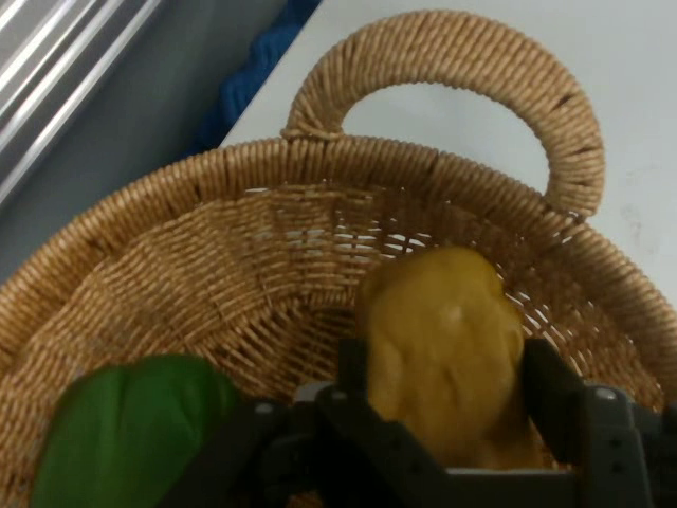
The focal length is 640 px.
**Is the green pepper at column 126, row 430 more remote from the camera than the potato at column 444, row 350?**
Yes.

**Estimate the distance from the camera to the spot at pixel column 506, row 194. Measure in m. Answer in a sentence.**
I'd say 0.230 meters.

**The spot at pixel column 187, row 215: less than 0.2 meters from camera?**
No.

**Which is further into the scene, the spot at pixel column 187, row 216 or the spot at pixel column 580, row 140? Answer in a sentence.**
That would be the spot at pixel column 187, row 216.

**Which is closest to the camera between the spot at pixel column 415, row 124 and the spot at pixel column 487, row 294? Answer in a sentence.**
The spot at pixel column 487, row 294 is nearer the lens.

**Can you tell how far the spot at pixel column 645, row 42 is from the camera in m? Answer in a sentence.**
Its depth is about 0.338 meters.

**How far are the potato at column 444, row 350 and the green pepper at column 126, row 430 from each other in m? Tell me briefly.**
roughly 0.108 meters

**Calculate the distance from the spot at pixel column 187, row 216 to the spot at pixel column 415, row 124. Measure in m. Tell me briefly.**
~0.134 meters

